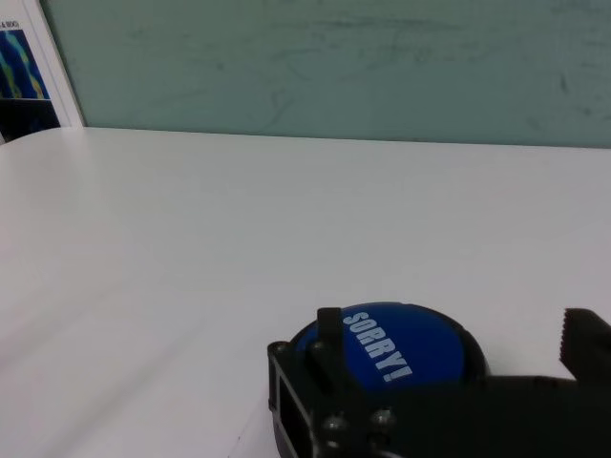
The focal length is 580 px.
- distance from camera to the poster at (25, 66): 71.7 cm.
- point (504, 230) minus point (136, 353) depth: 6.0 cm.
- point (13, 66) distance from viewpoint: 72.9 cm.
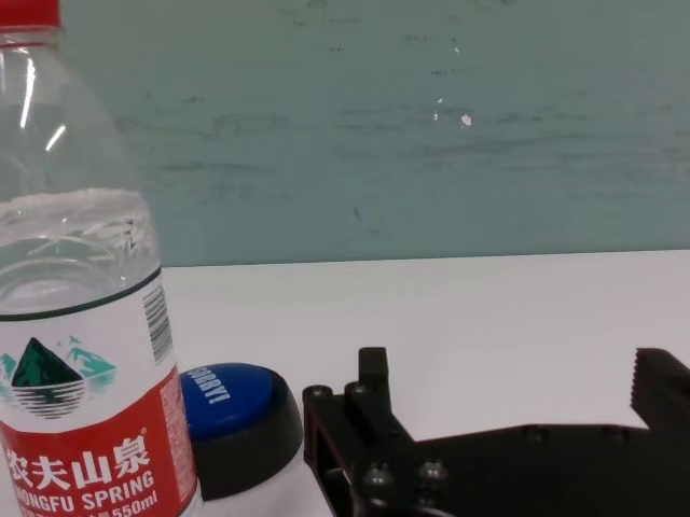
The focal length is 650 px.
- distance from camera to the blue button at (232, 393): 32.0 cm.
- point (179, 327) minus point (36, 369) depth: 32.2 cm.
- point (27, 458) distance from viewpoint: 21.2 cm.
